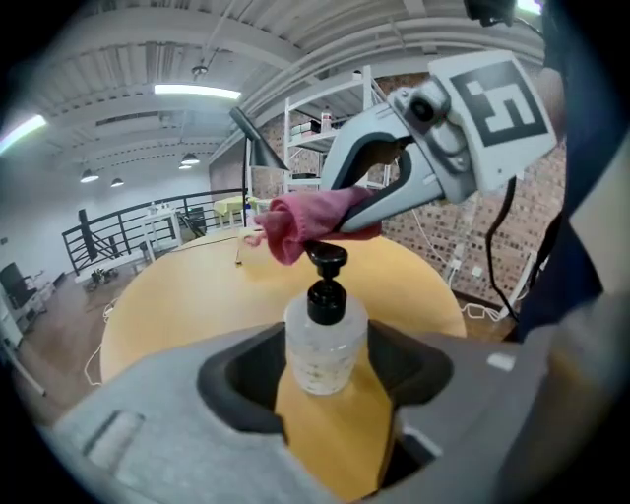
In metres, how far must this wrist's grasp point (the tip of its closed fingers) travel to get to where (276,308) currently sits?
0.19

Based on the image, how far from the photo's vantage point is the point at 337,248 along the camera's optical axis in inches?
3.78

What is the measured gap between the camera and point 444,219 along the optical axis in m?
1.17

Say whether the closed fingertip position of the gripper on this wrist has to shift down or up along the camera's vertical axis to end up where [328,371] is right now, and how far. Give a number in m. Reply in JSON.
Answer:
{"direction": "down", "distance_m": 0.051}

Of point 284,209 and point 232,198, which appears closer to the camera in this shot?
point 284,209

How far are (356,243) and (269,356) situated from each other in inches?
21.64

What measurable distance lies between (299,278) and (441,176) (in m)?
0.33

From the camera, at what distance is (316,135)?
1.13m

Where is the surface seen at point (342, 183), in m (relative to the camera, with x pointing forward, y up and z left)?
(0.129, 0.061, -0.019)

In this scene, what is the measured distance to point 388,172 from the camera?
1347 millimetres

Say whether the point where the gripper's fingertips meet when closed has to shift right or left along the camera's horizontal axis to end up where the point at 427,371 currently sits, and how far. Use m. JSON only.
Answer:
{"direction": "right", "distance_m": 0.030}

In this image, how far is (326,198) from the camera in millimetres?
111

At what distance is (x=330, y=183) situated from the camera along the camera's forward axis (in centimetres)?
13.2

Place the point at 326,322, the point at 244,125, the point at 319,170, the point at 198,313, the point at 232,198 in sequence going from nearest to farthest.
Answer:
the point at 326,322
the point at 198,313
the point at 244,125
the point at 319,170
the point at 232,198

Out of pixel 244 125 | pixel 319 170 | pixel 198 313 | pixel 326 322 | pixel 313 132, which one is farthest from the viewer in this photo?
pixel 319 170

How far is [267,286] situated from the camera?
320 millimetres

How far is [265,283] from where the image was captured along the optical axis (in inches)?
13.11

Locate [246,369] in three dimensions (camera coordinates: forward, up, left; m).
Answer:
(0.048, -0.050, 0.031)

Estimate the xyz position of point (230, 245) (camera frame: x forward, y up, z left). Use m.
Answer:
(0.518, 0.015, 0.347)

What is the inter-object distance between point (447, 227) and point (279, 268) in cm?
156.3

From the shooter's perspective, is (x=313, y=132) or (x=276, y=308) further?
(x=313, y=132)

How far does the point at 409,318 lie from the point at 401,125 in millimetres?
293

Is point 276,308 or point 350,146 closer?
point 350,146

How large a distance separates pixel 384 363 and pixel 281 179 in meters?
2.84

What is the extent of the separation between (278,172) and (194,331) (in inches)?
110.69

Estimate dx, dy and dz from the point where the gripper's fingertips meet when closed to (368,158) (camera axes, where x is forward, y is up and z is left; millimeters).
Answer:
(25, 146, -41)

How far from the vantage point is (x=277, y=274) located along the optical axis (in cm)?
36.8
